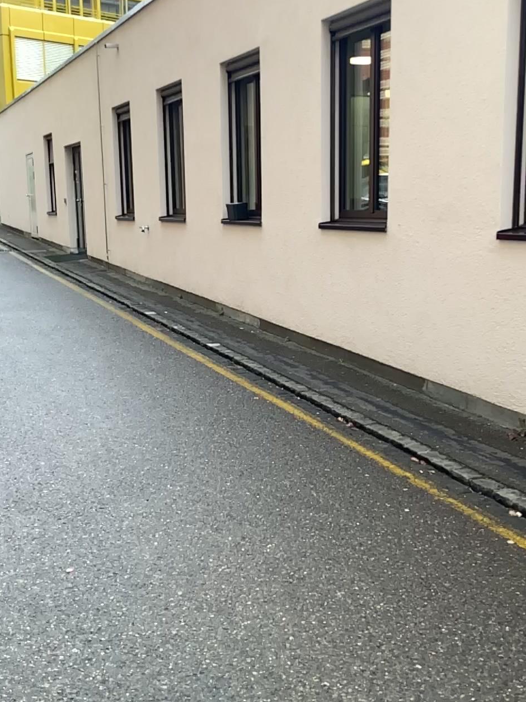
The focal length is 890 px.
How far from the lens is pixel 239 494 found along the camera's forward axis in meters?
4.55

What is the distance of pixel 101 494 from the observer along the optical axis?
445cm

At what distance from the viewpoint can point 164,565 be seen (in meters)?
3.66

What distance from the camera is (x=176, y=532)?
13.2 feet

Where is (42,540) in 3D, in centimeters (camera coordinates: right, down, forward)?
(-95, 81, 386)

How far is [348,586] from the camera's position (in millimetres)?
3514

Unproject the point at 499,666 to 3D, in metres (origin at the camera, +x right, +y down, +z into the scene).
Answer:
(0.78, 1.05, 2.93)

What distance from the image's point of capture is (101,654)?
9.70ft

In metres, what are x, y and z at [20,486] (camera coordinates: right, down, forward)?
(-1.21, 0.68, 4.52)

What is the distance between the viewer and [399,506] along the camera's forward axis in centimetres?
445

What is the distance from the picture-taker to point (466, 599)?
11.2ft

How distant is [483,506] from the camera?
14.6ft
